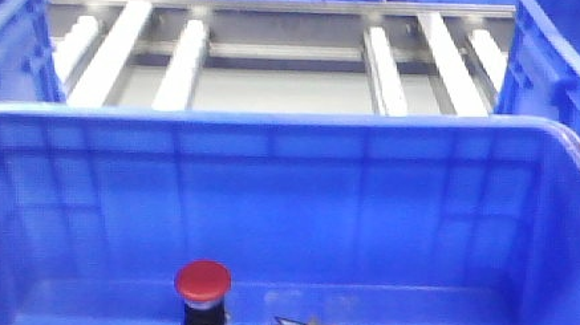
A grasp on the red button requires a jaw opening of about 0.037 metres.
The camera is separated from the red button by 0.453 metres.
